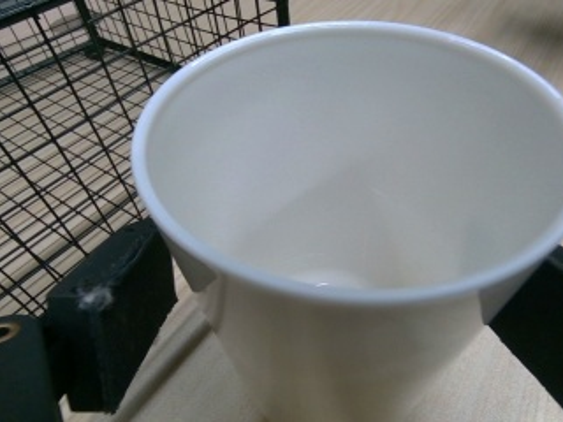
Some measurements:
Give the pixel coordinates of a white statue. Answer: Not in view.
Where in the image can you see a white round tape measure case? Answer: Not in the image.
